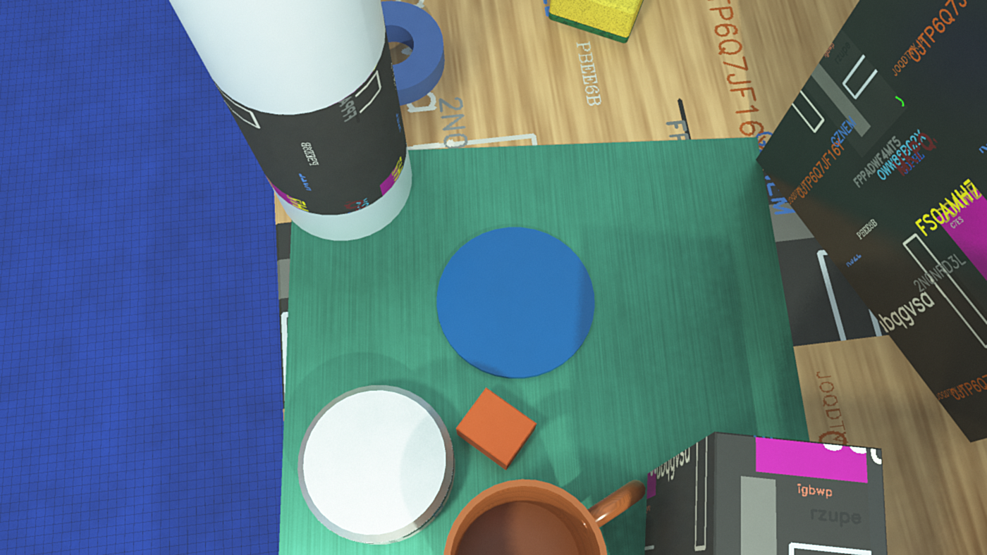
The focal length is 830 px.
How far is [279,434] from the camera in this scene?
134.5 centimetres

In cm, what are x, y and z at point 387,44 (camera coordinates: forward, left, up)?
(41.1, 5.2, 11.5)

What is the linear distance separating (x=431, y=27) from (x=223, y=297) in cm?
97.6

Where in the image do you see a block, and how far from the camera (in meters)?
(495, 428), 0.469 meters

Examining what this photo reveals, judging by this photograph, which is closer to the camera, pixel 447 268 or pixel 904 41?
pixel 904 41

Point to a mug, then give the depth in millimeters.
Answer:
(536, 520), 472 millimeters

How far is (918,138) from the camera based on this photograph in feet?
1.342

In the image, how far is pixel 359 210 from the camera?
0.497m

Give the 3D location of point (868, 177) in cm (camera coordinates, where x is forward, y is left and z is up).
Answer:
(45.8, -20.6, 5.5)

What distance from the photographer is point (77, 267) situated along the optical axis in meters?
1.439

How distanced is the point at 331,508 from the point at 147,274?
1.124m

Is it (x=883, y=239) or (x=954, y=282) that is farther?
(x=883, y=239)

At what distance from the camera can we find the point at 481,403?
1.556 ft

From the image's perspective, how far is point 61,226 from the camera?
57.66 inches

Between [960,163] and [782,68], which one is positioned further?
[782,68]

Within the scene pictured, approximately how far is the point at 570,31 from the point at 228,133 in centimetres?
108.9

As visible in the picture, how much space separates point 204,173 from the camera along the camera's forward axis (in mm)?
1502

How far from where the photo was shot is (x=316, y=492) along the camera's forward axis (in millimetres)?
446

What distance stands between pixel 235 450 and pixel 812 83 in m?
1.124
